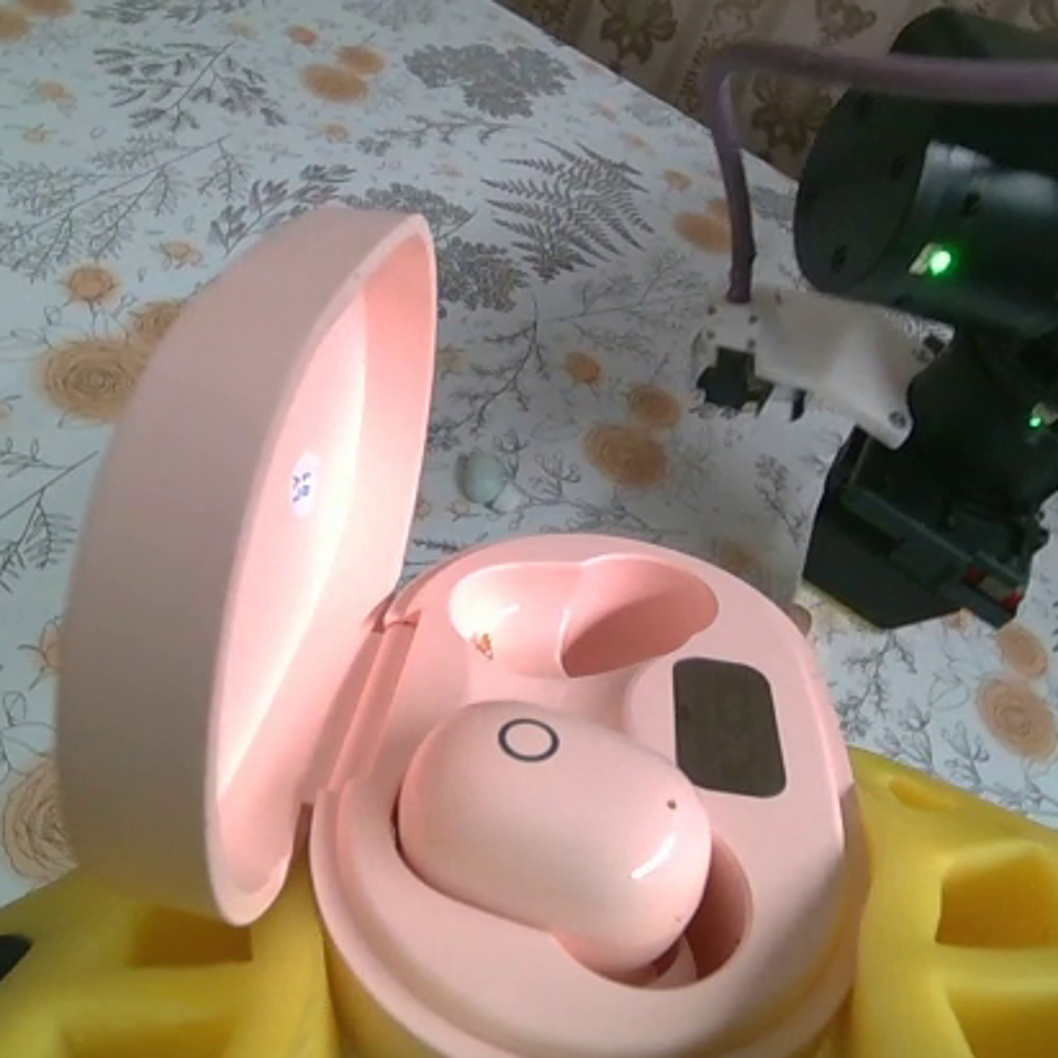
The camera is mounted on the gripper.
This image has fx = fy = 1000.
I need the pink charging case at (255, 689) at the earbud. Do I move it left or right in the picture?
Right.

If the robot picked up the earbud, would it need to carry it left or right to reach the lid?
Left.

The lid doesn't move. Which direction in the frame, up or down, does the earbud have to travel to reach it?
Up.

